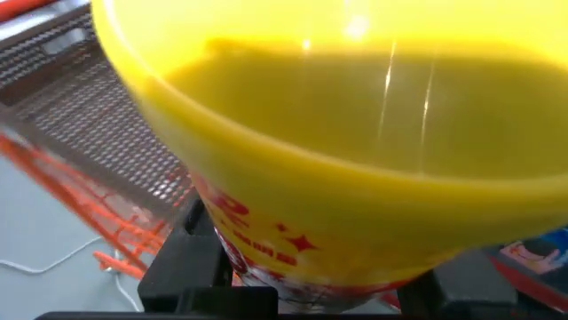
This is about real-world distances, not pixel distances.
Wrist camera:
<question>how far pixel (95, 100) from pixel (28, 113)</question>
<answer>~91 mm</answer>
<question>Pixel (63, 41) and pixel (113, 150): distance?</question>
<answer>~230 mm</answer>
<question>I'm wondering how far pixel (69, 34) is from pixel (66, 58).</question>
<answer>~40 mm</answer>
<question>Depth reading at pixel (74, 101)?</question>
<answer>~461 mm</answer>
<question>How far does the camera sit from pixel (63, 41)?</question>
<answer>~482 mm</answer>
